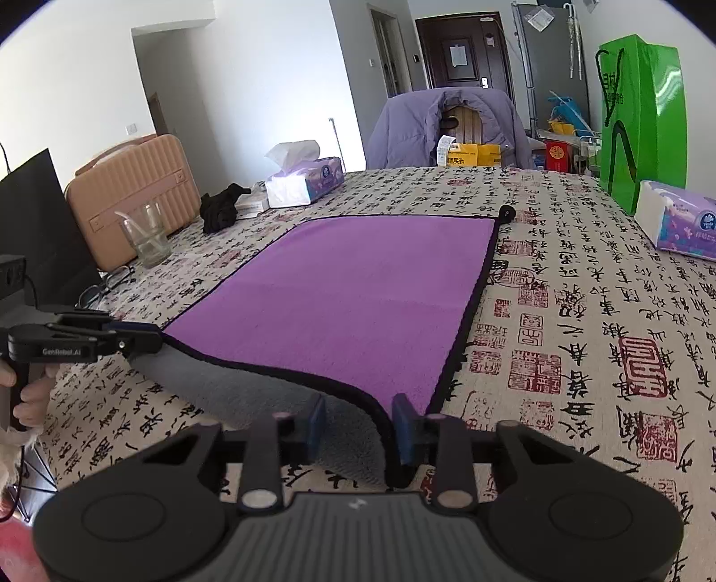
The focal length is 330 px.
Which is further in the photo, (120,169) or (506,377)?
(120,169)

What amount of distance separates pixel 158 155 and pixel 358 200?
1.545ft

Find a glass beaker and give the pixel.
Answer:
[146,235]

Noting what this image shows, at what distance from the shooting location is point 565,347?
19.3 cm

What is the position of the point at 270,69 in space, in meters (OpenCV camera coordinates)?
(-0.841, -2.375, 2.375)

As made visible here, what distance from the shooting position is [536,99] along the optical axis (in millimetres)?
2048

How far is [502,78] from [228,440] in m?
4.862

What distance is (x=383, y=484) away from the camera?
0.138 meters

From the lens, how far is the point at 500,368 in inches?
7.66

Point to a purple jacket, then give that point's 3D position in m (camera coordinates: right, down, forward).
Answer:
(406, 129), at (0.149, -0.631, 0.954)

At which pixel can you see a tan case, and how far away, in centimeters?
(134,193), 53.8 centimeters

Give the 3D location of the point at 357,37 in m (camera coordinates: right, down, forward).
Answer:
(-0.029, -2.594, 2.210)

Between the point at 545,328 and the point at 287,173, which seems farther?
the point at 287,173

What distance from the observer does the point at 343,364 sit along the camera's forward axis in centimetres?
22.2

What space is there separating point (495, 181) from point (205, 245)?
1.696ft

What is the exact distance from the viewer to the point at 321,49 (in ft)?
6.909

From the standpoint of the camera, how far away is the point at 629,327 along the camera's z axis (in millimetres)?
189

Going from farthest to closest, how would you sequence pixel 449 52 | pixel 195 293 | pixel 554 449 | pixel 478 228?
pixel 449 52
pixel 195 293
pixel 478 228
pixel 554 449

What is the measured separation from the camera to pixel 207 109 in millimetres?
2922

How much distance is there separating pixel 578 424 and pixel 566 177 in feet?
1.770
